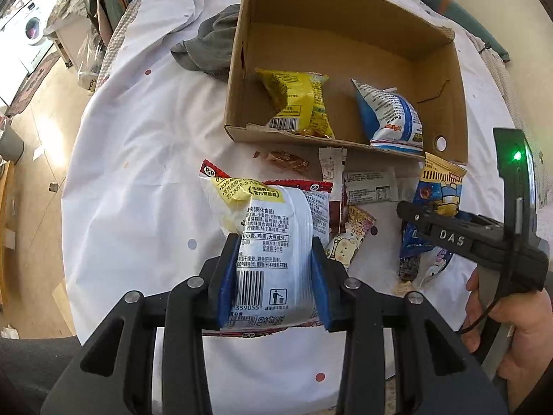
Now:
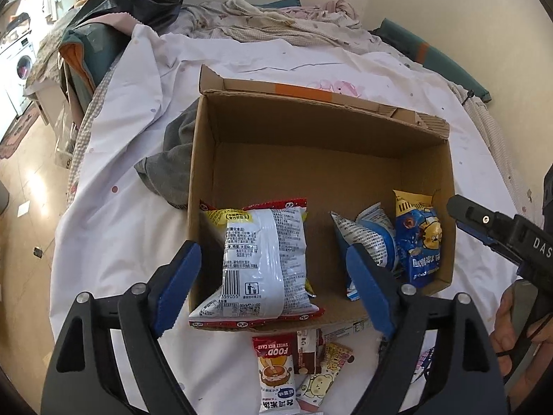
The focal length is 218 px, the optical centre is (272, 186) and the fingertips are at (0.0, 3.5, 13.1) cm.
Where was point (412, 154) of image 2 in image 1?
[425, 57]
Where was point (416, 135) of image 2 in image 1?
[427, 31]
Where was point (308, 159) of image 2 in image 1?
[331, 42]
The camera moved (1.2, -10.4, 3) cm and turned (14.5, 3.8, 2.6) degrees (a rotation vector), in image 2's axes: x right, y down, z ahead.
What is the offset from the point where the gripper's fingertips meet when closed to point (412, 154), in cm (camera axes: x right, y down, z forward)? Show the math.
In image 1: (425, 57)
Lens distortion: too large to triangulate
Estimated depth ≈ 26.3 cm
Right of the camera ≈ 20.2 cm
Down from the camera ≈ -4.6 cm
From the fingertips = (right, down, depth) - fingertips = (20.2, -4.6, 26.3) - (0.0, 3.5, 13.1) = (20.2, -8.1, 13.2) cm
Between the fingers? no
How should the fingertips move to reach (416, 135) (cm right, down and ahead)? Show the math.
In image 1: (427, 31)
Lens distortion: too large to triangulate
Estimated depth ≈ 20.2 cm
Right of the camera ≈ 16.3 cm
Down from the camera ≈ -5.9 cm
From the fingertips = (right, down, depth) - fingertips = (16.3, -5.9, 20.2) - (0.0, 3.5, 13.1) = (16.3, -9.4, 7.1) cm
Between the fingers? no
